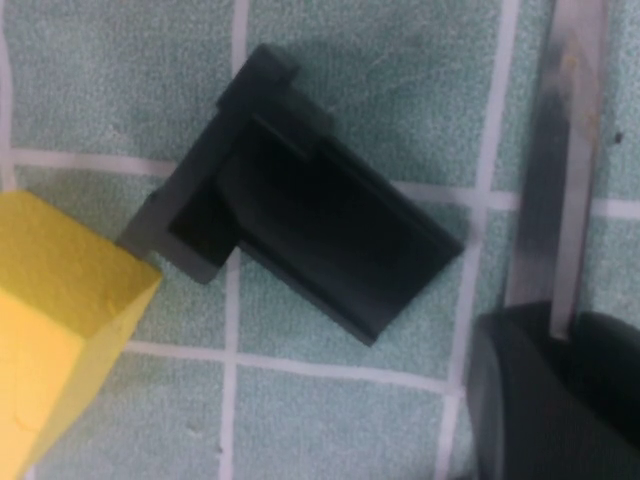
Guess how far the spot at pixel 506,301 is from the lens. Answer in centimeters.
Roughly 11.7 cm from the viewpoint.
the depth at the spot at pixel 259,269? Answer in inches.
It's 4.7 in away.
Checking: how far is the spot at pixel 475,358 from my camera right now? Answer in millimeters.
It's 118 mm away.
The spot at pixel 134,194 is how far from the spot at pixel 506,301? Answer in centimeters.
They're about 7.6 cm apart.
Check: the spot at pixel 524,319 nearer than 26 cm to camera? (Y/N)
Y.
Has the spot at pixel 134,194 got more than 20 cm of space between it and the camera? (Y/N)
N.
